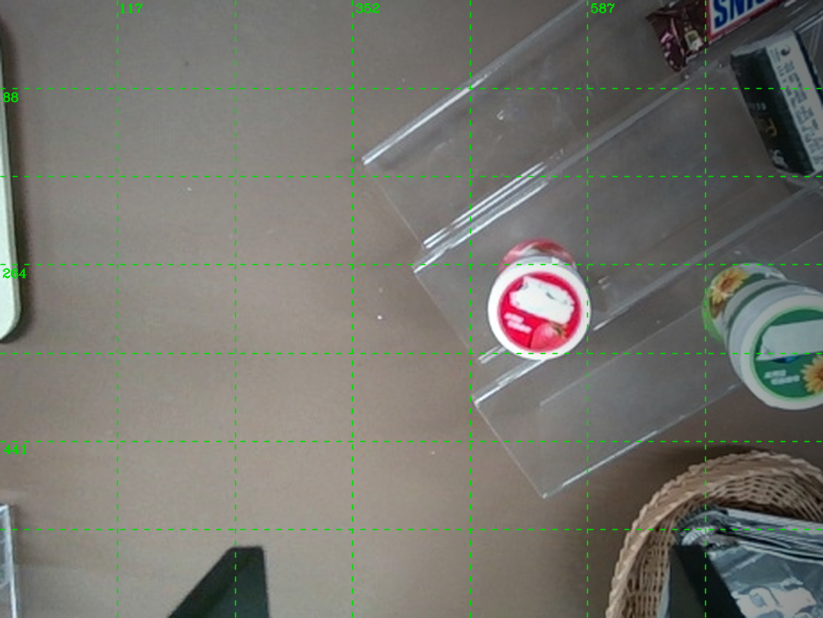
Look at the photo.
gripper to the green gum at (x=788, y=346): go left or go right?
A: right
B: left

A: right

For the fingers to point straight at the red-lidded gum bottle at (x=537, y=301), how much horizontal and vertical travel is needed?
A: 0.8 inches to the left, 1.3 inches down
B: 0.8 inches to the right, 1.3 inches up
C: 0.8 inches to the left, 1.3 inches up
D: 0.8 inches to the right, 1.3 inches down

B: 0.8 inches to the right, 1.3 inches up

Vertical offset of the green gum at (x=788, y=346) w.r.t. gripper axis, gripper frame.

0.8 inches up.

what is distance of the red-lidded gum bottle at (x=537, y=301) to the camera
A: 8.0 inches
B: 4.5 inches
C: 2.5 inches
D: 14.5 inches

D: 14.5 inches

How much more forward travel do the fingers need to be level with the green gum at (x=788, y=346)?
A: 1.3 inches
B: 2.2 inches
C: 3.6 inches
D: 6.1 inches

D: 6.1 inches

